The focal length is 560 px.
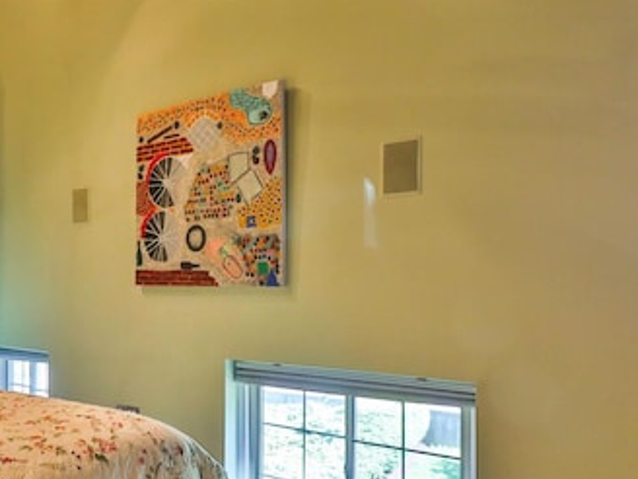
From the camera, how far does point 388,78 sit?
269 cm

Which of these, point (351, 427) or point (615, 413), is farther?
point (351, 427)

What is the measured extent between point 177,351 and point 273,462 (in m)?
0.81

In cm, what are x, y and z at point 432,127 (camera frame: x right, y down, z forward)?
(47, -47, 259)

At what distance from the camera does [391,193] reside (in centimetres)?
263

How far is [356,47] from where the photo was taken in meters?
2.76

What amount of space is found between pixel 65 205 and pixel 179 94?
3.66ft

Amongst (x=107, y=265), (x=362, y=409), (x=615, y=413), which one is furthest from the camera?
(x=107, y=265)

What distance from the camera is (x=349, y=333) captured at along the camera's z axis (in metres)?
2.68

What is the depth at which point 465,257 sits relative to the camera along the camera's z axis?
2.49 metres

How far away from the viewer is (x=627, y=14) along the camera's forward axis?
236 centimetres

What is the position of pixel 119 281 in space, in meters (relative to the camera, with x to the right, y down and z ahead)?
(-1.22, 0.26, 3.28)

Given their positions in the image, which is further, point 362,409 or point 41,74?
point 41,74

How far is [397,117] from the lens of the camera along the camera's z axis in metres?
2.65

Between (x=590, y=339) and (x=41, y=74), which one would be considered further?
(x=41, y=74)

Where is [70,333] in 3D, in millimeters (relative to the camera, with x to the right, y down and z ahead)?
(-1615, 613, 3434)

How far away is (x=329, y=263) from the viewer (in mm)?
2734

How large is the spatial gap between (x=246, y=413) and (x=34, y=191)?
2119mm

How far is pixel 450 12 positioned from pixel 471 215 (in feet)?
2.85

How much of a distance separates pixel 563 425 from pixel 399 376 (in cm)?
68

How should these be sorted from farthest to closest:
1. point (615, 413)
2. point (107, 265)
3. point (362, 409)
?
point (107, 265) → point (362, 409) → point (615, 413)

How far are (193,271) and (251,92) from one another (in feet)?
3.20

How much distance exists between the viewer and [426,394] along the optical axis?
263 cm
